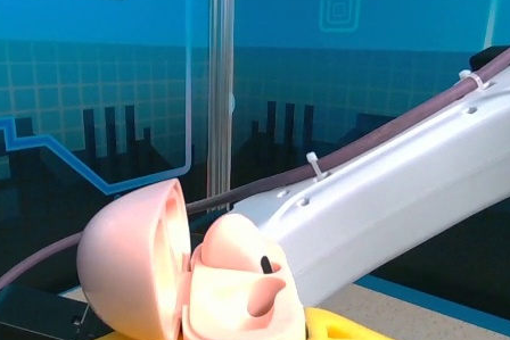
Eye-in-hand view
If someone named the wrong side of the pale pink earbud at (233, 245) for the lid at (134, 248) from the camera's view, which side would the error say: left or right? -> Right.
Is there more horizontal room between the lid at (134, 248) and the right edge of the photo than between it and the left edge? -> Yes.
